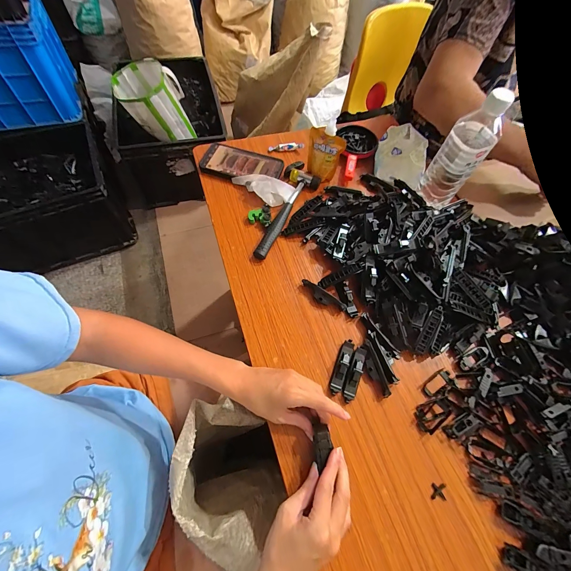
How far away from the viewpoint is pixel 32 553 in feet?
0.641

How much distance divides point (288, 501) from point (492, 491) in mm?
261

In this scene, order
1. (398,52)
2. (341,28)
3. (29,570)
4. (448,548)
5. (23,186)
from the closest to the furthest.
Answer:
1. (29,570)
2. (448,548)
3. (398,52)
4. (23,186)
5. (341,28)

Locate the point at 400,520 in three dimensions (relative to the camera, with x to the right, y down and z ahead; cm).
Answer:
(13.7, 28.2, 32.9)

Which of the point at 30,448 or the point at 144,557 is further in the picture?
the point at 144,557

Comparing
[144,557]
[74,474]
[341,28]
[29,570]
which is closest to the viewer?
[29,570]

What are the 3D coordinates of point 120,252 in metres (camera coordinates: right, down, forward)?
(-0.738, -0.147, 1.225)

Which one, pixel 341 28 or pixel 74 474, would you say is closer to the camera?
pixel 74 474

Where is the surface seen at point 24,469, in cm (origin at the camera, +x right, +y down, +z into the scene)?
(-19.4, 13.7, 20.4)

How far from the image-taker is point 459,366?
1.363 feet

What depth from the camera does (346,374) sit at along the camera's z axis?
389mm

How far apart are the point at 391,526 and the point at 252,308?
32.6 centimetres

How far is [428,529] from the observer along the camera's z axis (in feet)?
1.074

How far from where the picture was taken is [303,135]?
0.627 meters

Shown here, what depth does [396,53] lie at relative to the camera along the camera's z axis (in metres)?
1.020

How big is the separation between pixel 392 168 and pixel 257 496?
635 mm

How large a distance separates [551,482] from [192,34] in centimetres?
202.9

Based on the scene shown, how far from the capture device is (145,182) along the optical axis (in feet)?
3.996

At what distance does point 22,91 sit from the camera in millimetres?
1008

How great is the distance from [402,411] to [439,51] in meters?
0.597

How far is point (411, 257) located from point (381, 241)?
0.052 metres

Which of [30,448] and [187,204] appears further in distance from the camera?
[187,204]

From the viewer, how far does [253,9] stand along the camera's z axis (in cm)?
141.1
